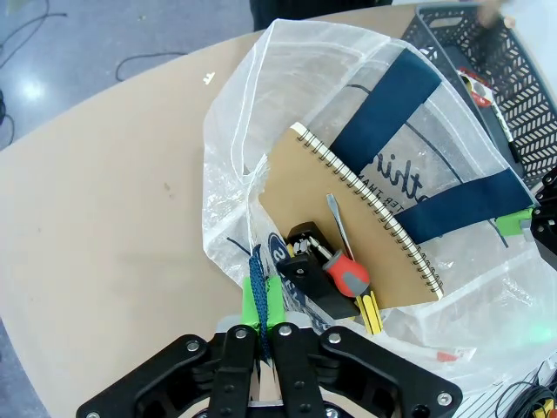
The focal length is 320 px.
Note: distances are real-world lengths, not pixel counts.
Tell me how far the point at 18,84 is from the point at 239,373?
77.51 inches

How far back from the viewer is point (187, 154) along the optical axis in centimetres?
37.7

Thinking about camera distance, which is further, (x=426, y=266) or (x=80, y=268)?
(x=80, y=268)

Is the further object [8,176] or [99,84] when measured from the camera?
[99,84]

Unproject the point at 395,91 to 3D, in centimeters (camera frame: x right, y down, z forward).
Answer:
(8.1, -8.5, 19.8)

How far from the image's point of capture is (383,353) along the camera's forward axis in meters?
0.091

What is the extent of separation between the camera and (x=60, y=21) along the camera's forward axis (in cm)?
128.1

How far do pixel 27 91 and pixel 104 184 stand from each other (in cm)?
154.7

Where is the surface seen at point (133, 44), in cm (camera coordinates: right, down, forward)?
(-73.0, -85.2, 131.9)

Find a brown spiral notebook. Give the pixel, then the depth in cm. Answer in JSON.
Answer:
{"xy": [348, 223], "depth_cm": 24.6}

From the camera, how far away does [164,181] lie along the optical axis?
36.8 centimetres

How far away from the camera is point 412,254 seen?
22.6cm

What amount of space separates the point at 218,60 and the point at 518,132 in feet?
1.484

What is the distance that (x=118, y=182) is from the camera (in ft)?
1.180

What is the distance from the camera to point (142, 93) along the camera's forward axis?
37.8cm

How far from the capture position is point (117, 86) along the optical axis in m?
0.374

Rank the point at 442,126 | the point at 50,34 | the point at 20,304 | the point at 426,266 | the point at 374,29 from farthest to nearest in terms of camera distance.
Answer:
the point at 50,34 > the point at 374,29 > the point at 20,304 > the point at 426,266 > the point at 442,126

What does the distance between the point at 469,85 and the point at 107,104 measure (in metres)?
0.518

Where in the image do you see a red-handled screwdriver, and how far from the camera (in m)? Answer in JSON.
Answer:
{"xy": [346, 272], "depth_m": 0.245}
